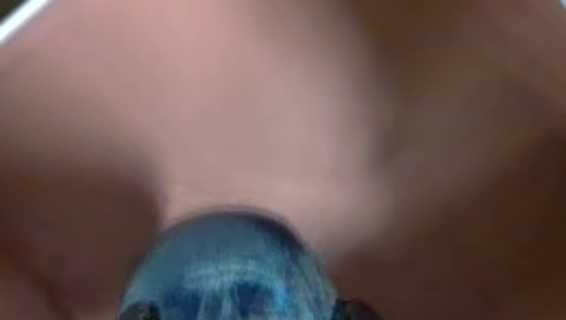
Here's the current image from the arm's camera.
How far back from the lens is the spot at pixel (142, 20)? (in millimeters) Format: JSON
Answer:
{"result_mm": 255}
How far is the spot at pixel (297, 183) from me, looking through this camera? (in millimeters) Format: JSON
Answer:
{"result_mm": 274}
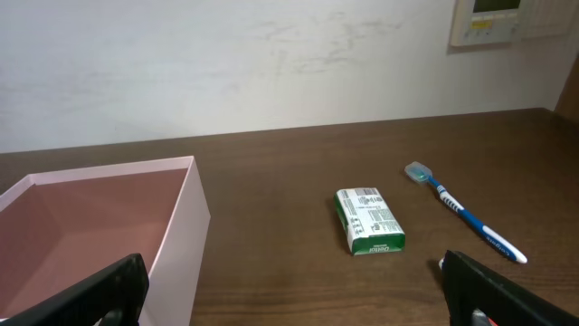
How far back from the lens is the spot at pixel (406, 298)? (in millimeters) Format: JSON
Answer:
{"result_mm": 266}
How far is the spot at pixel (89, 128) from me, looking through this camera? (in millimeters) Format: JSON
Answer:
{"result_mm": 613}
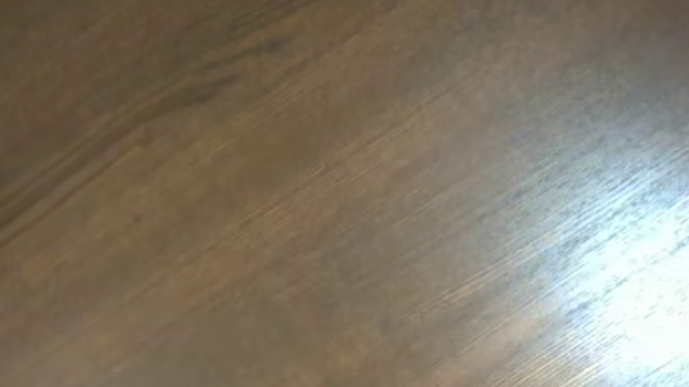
How far back from the lens is the spot at pixel (187, 87)? (in millimeters) Format: JSON
Answer:
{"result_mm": 356}
How far is the spot at pixel (567, 216) from me, looking through this camera? (in millimeters) Format: JSON
Answer:
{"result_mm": 384}
